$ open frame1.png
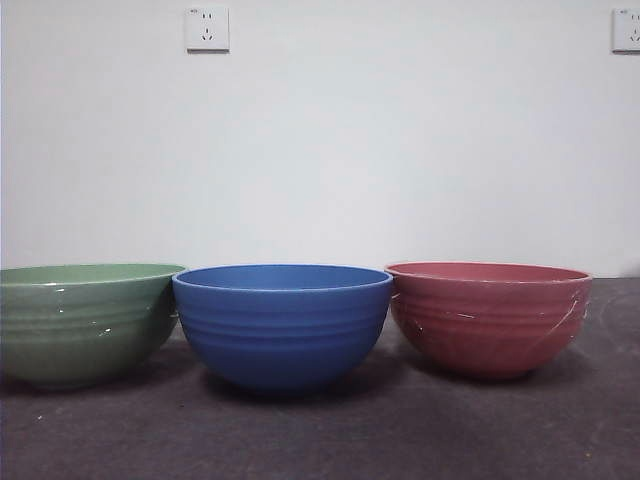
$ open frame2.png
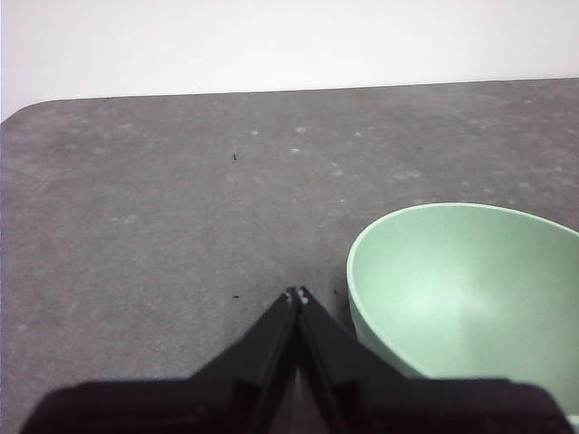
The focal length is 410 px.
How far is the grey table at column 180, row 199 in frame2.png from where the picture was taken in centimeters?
about 42.4 cm

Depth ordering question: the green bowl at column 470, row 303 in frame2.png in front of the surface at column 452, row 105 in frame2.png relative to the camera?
yep

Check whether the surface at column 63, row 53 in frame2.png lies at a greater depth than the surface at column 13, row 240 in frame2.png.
yep

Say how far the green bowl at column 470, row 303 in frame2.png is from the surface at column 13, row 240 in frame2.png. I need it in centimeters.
about 37.4 cm

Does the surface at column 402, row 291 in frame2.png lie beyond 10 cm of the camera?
yep

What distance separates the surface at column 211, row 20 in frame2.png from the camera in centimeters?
about 69.1 cm

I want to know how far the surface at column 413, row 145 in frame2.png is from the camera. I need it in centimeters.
about 54.3 cm

